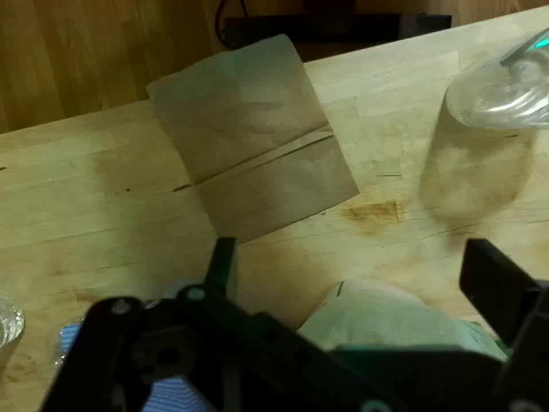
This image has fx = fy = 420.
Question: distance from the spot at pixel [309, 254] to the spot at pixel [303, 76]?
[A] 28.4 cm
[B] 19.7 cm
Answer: [B]

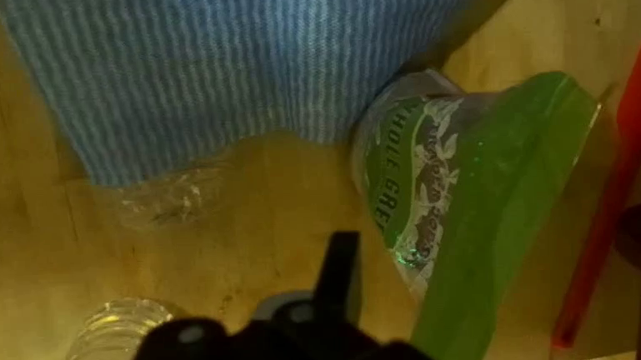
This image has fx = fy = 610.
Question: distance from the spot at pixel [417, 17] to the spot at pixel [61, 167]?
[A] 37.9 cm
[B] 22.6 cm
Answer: [B]

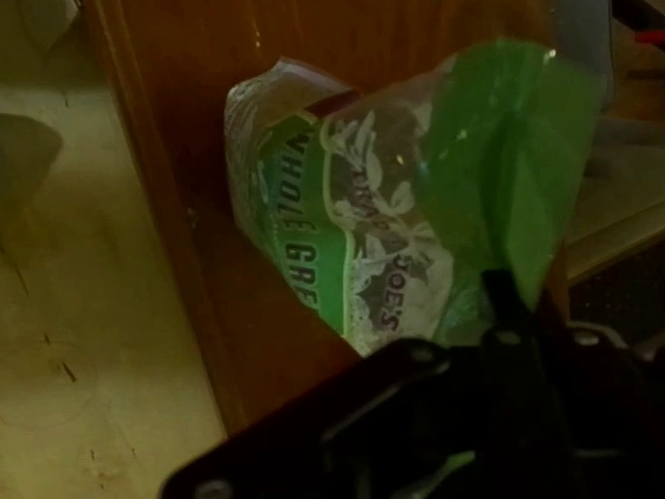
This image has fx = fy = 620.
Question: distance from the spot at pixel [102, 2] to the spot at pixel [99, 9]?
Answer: 0.4 cm

